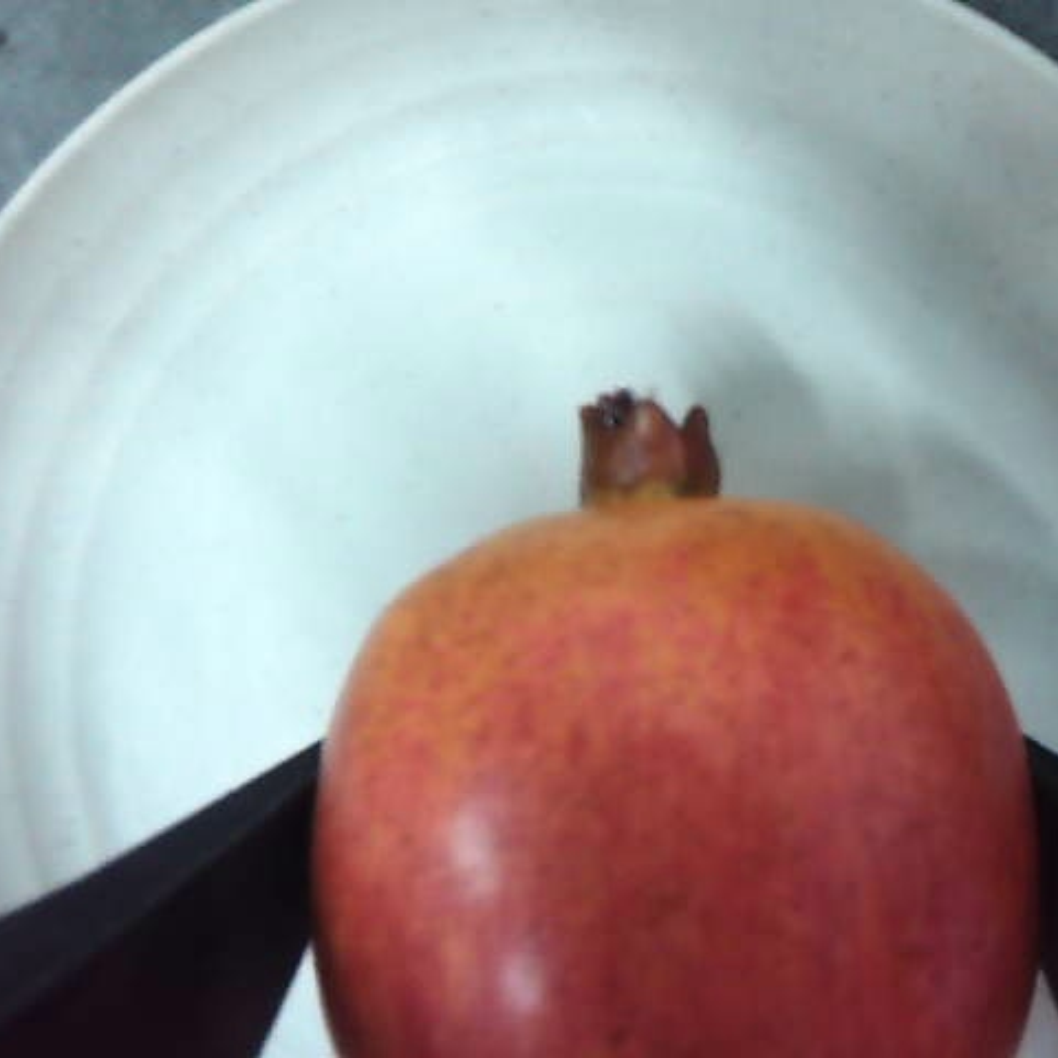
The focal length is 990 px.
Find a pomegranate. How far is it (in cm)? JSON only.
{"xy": [675, 772], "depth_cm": 8.0}
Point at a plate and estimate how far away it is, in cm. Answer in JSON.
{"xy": [281, 331], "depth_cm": 15.8}
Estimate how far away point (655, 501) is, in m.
0.103
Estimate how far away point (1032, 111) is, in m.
0.123
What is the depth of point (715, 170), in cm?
14.7
